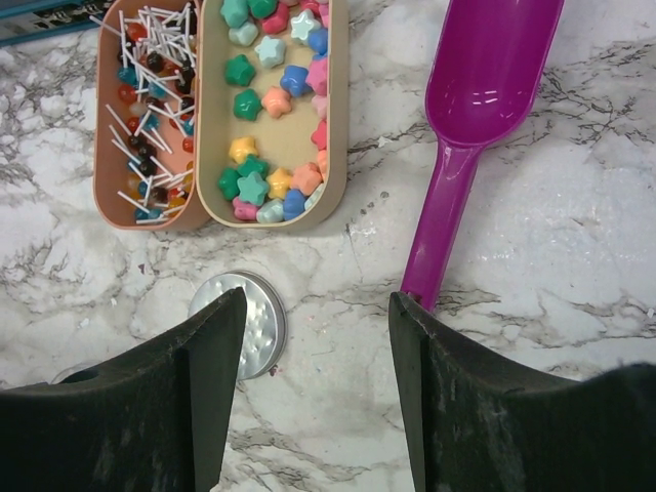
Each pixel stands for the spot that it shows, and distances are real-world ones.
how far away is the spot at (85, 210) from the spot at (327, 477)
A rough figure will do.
32 cm
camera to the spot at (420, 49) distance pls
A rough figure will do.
27 cm
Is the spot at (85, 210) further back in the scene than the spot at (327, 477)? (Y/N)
Y
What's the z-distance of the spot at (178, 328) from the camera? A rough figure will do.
11 cm
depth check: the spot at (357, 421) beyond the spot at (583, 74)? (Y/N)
Y
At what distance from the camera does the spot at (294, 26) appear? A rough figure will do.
28 cm
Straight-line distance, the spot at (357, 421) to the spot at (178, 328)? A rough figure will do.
21 cm
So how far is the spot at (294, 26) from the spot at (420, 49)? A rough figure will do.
9 cm
